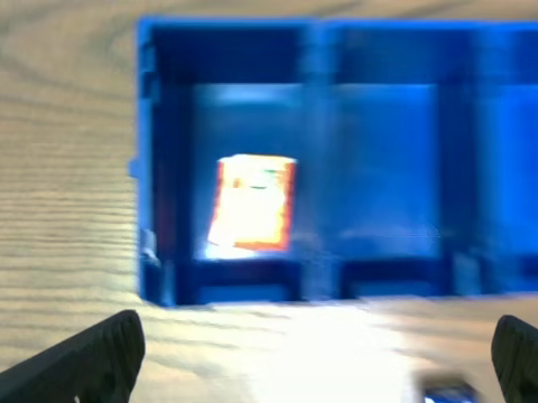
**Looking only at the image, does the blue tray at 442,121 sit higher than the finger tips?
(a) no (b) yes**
b

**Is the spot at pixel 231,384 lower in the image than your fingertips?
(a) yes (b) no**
a

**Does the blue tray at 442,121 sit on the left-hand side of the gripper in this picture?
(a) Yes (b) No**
b

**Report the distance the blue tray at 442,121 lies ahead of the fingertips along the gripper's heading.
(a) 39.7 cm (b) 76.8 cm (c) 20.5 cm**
c

